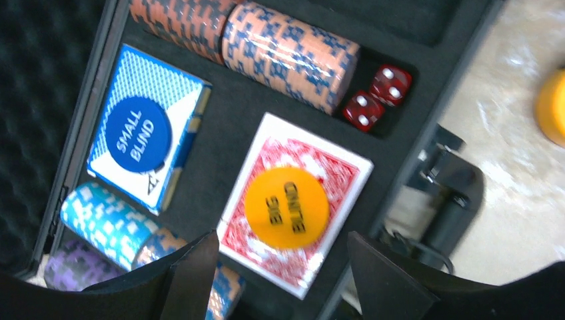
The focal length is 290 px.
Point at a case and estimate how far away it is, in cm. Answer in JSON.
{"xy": [418, 35], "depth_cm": 16.1}
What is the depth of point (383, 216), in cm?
15.9
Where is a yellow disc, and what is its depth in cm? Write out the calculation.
Position in the image: (287, 205)
Opposite edges: (244, 208), (328, 208)
Size in the image = 328 − 244 = 84 px
Real size ≈ 4.9 cm
Depth = focal length × real size / size in the image = 290 × 4.9 / 84 = 16.9 cm
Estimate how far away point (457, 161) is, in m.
0.16
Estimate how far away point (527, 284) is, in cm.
4.2
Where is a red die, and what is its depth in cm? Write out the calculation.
Position in the image: (393, 79)
Opposite edges: (382, 101), (398, 68)
Size in the image = √((398 − 382)² + (101 − 68)²) = 37 px
Real size ≈ 1.9 cm
Depth = focal length × real size / size in the image = 290 × 1.9 / 37 = 14.9 cm
